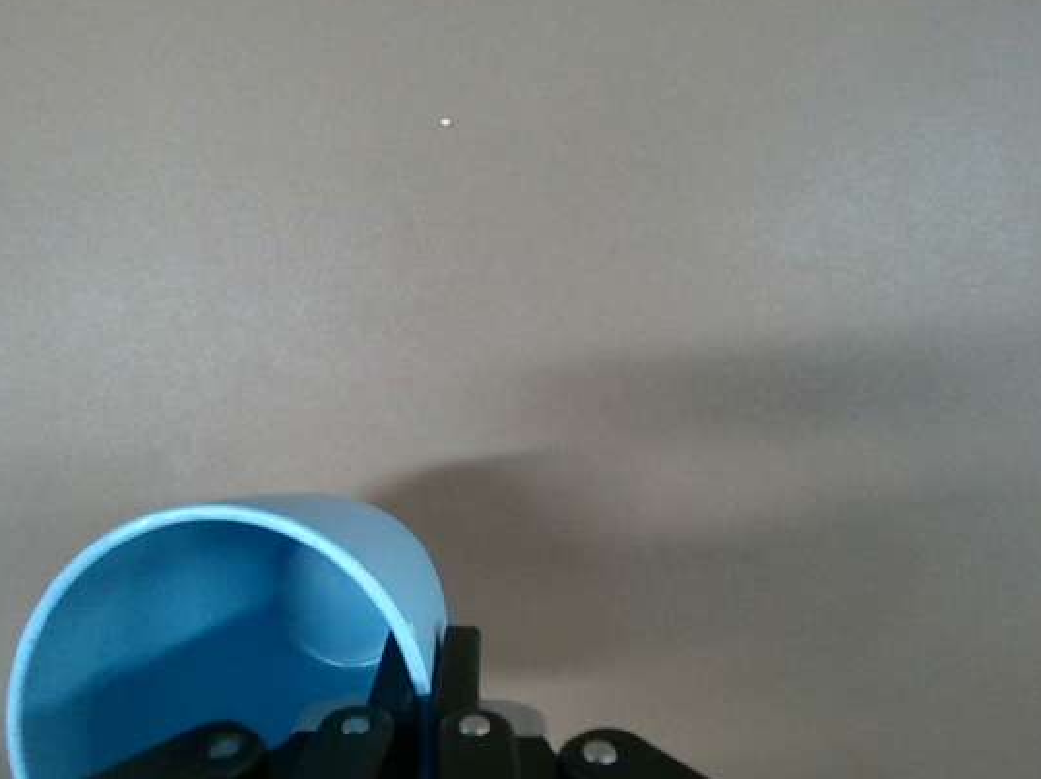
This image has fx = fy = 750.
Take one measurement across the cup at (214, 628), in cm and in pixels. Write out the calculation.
Actual span ≈ 8.6 cm
Edges: (10, 678), (434, 575)
Apparent span = sqrt((434 - 10)^2 + (678 - 575)^2) = 436 px
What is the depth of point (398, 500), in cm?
26.1
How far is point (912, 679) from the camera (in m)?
0.261
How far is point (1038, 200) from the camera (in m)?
0.247
